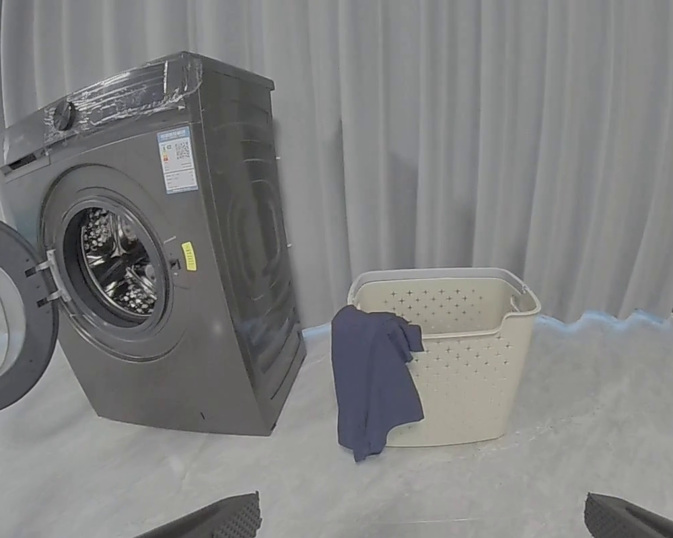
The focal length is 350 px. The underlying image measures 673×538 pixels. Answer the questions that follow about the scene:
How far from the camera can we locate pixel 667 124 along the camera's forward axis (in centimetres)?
79.7

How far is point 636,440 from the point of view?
58.7 cm

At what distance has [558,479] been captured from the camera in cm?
56.0

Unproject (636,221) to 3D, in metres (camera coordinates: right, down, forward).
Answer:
(1.037, -0.207, 0.955)

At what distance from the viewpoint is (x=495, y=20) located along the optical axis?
84.5cm

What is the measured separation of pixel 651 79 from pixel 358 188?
41.03 inches

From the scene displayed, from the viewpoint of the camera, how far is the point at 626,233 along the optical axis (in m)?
0.989

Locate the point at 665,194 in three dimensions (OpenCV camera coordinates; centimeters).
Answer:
(113.1, -31.4, 89.5)

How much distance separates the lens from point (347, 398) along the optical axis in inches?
25.40

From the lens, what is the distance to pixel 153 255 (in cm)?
69.5

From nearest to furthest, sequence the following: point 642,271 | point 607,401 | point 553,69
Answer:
point 607,401
point 553,69
point 642,271

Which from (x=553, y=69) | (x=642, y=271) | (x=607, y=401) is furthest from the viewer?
(x=642, y=271)

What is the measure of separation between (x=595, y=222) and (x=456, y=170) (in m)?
0.508

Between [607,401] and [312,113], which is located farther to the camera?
[312,113]

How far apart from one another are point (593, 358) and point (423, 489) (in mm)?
760

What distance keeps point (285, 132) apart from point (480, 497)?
3.673 ft

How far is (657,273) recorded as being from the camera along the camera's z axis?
1017 mm

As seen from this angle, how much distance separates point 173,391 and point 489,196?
104.9 cm

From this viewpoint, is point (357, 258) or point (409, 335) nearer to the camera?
point (409, 335)

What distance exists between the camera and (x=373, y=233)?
120.1 cm

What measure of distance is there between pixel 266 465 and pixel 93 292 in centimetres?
61.4

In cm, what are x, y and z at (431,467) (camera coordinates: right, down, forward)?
(19.6, 43.6, 67.0)
